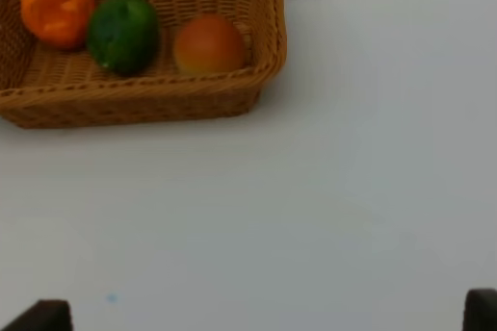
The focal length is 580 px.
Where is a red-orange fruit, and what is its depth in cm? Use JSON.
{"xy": [208, 44], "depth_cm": 52.2}
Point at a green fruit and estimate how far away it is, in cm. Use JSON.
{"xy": [123, 34], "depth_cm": 53.7}
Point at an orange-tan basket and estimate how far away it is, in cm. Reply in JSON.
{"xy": [134, 105], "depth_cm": 50.4}
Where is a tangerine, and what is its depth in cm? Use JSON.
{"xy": [57, 8], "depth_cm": 56.3}
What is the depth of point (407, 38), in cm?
58.1
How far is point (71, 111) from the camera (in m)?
0.51
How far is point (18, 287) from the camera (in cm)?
44.1
